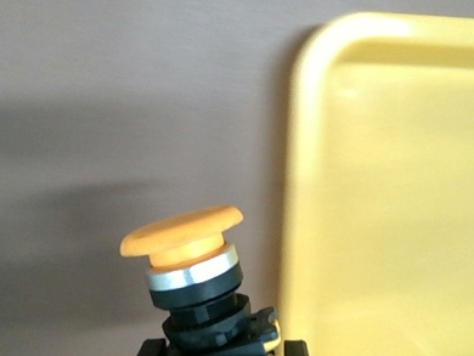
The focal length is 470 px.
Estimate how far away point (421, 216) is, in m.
0.292
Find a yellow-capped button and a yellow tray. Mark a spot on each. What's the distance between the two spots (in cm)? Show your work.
Yellow-capped button: at (175, 242), depth ≈ 13.2 cm
Yellow tray: at (462, 264), depth ≈ 30.6 cm
Difference in the image plane ≈ 16.1 cm
Depth difference = 30.6 − 13.2 = 17.4 cm
Total distance = √(difference in the image plane² + depth difference²) = √(16.1² + 17.4²) = 23.7 cm
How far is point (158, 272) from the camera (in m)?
0.133
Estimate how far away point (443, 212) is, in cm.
29.4
